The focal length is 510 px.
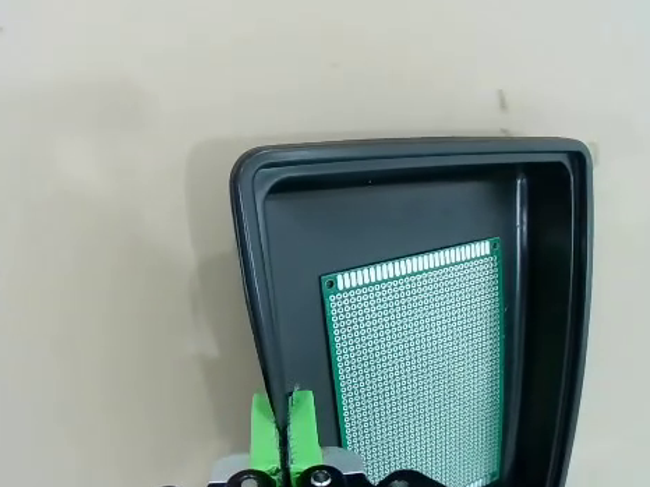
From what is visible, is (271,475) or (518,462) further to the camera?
(518,462)

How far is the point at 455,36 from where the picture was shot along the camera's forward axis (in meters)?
0.184

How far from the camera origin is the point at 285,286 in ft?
0.531

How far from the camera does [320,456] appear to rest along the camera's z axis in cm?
11.6

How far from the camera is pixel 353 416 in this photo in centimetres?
17.8

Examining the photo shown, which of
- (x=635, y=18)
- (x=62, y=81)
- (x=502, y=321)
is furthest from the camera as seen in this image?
(x=635, y=18)

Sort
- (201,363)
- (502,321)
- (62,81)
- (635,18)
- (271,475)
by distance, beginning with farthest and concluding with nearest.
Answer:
(635,18)
(502,321)
(201,363)
(62,81)
(271,475)

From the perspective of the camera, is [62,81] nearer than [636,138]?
Yes

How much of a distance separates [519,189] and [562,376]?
7.8 centimetres

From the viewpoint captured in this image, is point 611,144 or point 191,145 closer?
point 191,145

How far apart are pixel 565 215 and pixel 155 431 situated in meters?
0.173

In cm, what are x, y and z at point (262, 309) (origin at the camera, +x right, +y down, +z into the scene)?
(-1.6, 1.7, 13.1)

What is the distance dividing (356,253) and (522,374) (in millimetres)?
98

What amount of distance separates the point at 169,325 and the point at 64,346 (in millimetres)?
38

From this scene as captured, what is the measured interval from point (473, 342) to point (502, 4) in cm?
14.1

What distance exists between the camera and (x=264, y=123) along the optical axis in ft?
0.546

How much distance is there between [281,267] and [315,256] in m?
0.012

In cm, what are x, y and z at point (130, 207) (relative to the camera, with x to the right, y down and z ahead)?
(-6.3, -1.2, 15.6)

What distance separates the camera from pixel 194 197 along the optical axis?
163mm

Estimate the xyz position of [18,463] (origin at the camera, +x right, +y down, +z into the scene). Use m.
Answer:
(-0.115, 0.082, 0.152)

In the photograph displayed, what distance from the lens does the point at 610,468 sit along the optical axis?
9.89 inches

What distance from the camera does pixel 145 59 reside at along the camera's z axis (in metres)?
0.152

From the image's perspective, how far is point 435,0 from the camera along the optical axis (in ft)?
0.590
